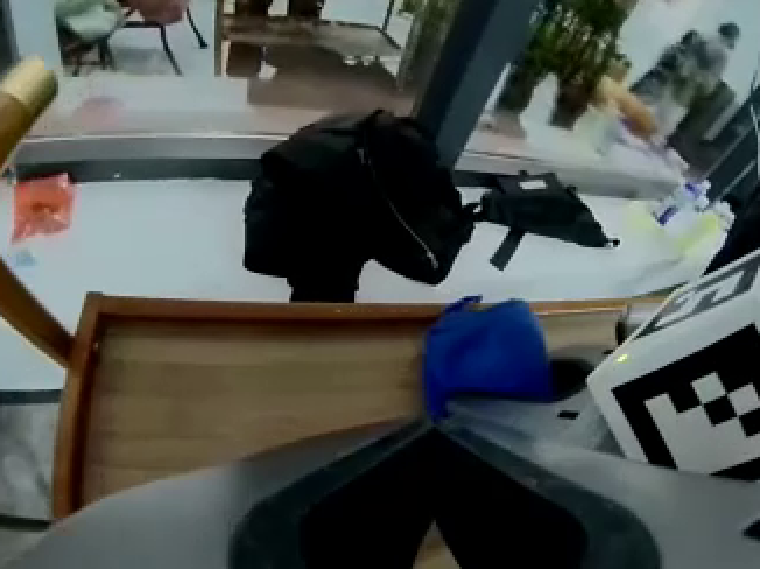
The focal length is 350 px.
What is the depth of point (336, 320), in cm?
22.7
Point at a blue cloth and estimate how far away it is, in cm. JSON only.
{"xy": [493, 350], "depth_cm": 19.9}
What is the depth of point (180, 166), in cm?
56.4
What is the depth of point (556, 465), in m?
0.074
